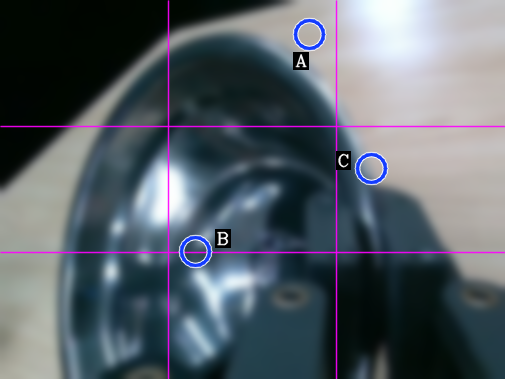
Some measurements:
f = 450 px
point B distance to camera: 19.4 cm
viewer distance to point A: 44.8 cm
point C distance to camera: 26.3 cm
